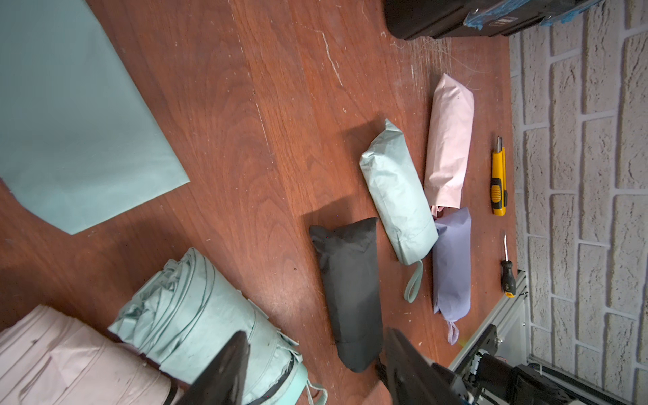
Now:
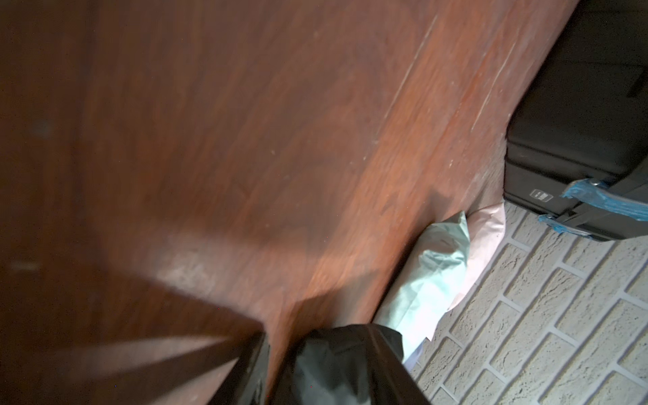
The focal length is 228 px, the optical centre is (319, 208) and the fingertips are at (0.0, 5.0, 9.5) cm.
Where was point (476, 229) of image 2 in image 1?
[438, 107]
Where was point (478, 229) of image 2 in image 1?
[439, 106]
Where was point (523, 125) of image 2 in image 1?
[401, 26]
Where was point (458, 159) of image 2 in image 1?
[350, 102]
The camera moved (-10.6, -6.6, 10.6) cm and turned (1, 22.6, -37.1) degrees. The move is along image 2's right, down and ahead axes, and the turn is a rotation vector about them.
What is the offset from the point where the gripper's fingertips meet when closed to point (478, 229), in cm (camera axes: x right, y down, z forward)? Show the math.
Match in image 1: (439, 106)
Lens distortion: small
With the camera's turn undone = (439, 106) rotated by (-1, -22.6, 37.1) degrees = (373, 178)
Parallax in x = 373 - 478 = -105 px
Pixels from centre = 373 - 319 = 54 px
Depth = (focal length × move right - pixels from centre × move ahead) / parallax = (228 × (-10.6) - 54 × 10.6) / (-105) = (-2416.8 - 572.4) / (-105) = -2989.2 / (-105) = 28.5 cm
Right of the camera ≈ 20.0 cm
Down from the camera ≈ 2.5 cm
From the fingertips = (right, down, depth) - fingertips = (20.0, 2.5, 28.5) - (0.0, 5.0, 9.5) = (20.0, -2.5, 19.0) cm
Would closing now pinch that exact spot? no
